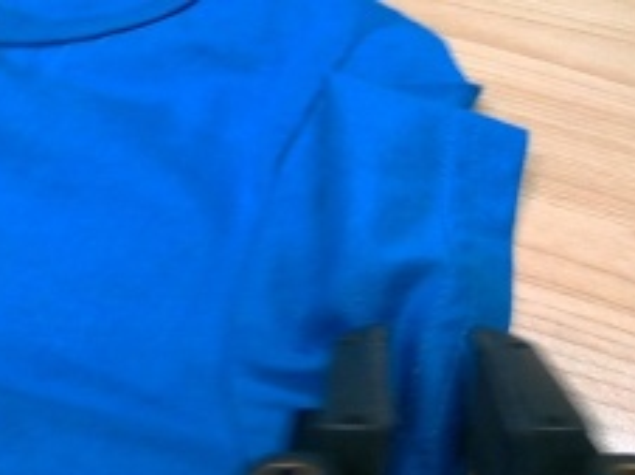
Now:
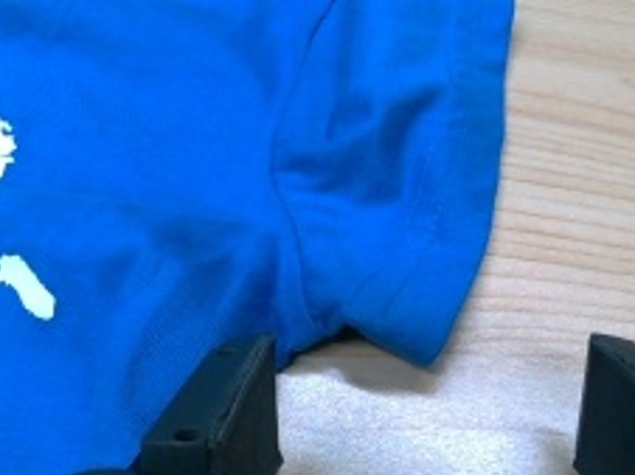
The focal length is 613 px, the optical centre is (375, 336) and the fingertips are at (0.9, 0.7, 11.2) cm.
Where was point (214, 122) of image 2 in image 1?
[146, 276]
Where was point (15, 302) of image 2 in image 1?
out of view
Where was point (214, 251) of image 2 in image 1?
out of view
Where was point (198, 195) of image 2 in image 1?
[114, 387]
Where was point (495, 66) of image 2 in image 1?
[502, 224]
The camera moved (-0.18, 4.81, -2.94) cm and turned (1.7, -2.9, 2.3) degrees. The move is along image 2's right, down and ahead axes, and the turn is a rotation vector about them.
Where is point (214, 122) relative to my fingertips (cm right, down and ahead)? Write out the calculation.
In image 1: (146, 276)
Lens distortion: small
Corrected for the turn = (146, 276) rotated by (-1.7, 2.9, -2.3) degrees = (179, 304)
Parallax in y = 304 − 122 = 182 px
Pixels from centre = 304 − 336 = -32 px
Depth = (focal length × move down − pixels from centre × move ahead) / parallax = (613 × 4.81 − (-32) × (-2.94)) / 182 = (2948.53 − 94.08) / 182 = 2854.45 / 182 = 15.7 cm
Right of the camera = (x − centre x) × depth / focal length = (214 − 375) × 15.7 / 613 = -4.1 cm
Down from the camera = (y − centre y) × depth / focal length = (122 − 336) × 15.7 / 613 = -5.5 cm
From the fingertips = (right, down, depth) − fingertips = (-4.1, -5.5, 15.7) − (0.9, 0.7, 11.2) = (-5.0, -6.2, 4.5) cm
Would closing now pinch that exact spot? no
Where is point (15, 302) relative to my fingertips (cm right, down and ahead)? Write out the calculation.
In image 1: out of view, so can't triangulate
Depth by eye ≈ 13.2 cm
Right of the camera = (x − centre x) × depth / focal length = (15 − 375) × 13.2 / 613 = -7.8 cm
Down from the camera = (y − centre y) × depth / focal length = (302 − 336) × 13.2 / 613 = -0.7 cm
From the fingertips = (right, down, depth) − fingertips = (-7.8, -0.7, 13.2) − (0.9, 0.7, 11.2) = (-8.7, -1.4, 2.0) cm
Would closing now pinch that exact spot? no
